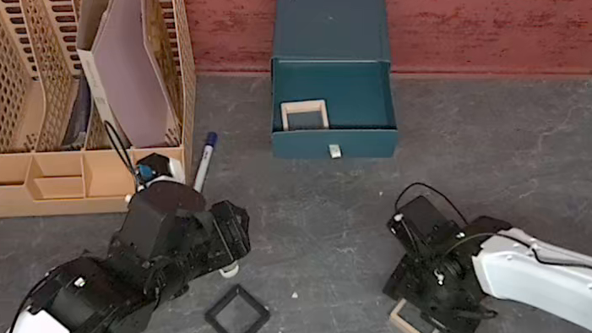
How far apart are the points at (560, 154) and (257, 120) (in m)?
0.56
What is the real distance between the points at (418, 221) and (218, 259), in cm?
24.8
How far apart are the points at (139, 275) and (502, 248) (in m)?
0.36
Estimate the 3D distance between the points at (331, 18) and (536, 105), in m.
0.47
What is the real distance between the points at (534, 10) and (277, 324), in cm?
74.5
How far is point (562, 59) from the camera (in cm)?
124.6
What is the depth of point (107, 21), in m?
0.88
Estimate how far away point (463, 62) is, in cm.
125.9
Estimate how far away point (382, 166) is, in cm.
109.9
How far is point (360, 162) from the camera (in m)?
1.11
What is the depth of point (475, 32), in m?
1.19
